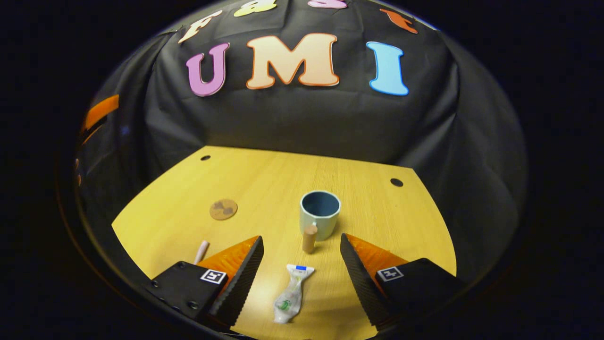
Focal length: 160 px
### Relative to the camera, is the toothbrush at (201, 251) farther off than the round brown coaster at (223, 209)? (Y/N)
N

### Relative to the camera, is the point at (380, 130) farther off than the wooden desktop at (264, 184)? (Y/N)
Y

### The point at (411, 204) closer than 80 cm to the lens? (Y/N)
Y

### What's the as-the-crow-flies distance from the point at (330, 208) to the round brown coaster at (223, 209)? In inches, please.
9.7 in

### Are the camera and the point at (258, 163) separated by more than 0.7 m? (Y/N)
N

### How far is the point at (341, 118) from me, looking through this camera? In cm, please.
56.9 cm

